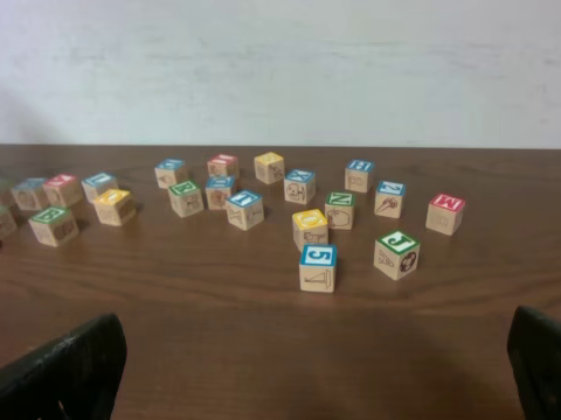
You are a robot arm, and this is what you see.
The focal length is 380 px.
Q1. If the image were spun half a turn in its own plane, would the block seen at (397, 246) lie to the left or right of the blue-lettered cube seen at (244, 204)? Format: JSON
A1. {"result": "left"}

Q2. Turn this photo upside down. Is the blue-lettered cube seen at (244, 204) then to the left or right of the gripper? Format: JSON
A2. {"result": "right"}

